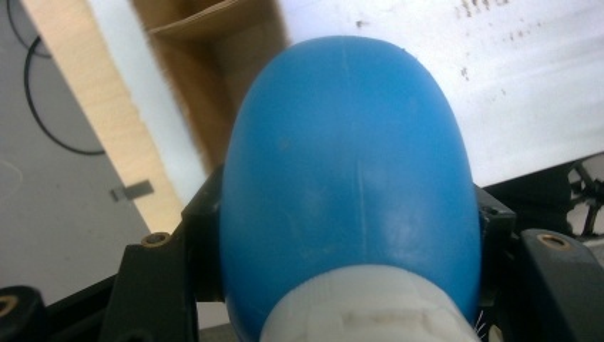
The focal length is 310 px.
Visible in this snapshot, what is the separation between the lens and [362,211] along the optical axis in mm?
61

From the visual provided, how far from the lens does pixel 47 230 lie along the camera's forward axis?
121.8cm

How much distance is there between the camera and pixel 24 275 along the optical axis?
1.289 meters

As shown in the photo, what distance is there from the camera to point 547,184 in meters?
0.520

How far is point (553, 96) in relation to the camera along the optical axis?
39.3 cm

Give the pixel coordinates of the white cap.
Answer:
[363, 305]

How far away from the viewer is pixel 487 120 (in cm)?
40.3

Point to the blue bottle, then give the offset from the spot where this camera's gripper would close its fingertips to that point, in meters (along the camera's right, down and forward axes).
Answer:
(349, 177), offset (0.000, -0.006, -0.050)

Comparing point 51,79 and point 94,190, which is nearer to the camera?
point 51,79

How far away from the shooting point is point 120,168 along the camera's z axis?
1.496 ft

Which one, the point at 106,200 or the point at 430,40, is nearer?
the point at 430,40

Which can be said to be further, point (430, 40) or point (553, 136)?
point (553, 136)

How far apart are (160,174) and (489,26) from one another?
0.479 meters

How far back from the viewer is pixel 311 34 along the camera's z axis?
1.227ft

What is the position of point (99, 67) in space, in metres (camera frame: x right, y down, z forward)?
(-0.271, -0.138, 0.409)

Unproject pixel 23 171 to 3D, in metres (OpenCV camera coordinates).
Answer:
(-1.039, 0.001, 1.143)

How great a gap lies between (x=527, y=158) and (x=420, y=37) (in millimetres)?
224

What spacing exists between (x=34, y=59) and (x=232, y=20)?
1.120 meters

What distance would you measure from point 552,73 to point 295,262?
1.551ft
